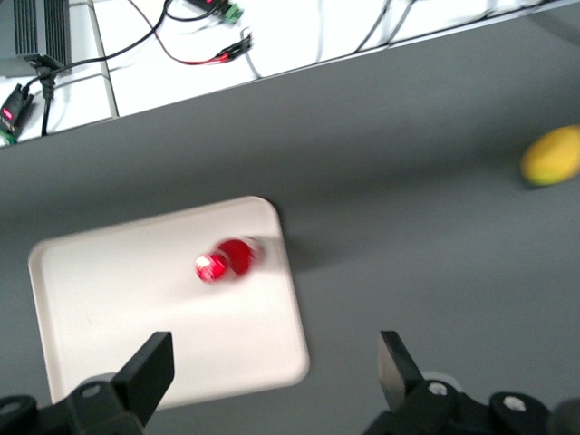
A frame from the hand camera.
Which is nearer in depth, the spot at pixel column 252, row 371 or the bottle at pixel column 227, row 260?
bottle at pixel column 227, row 260
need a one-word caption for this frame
Tabletop
How far is the tray at pixel column 118, row 308 from me, looking through this camera in inches?
19.9
What's the depth of the spot at pixel column 378, row 70 in this frame in inches?
19.9
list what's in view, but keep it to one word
Tray
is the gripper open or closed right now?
The gripper is open, with a wide gap between its two black fingers.
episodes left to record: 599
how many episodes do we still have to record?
There are 599 episodes left to record.
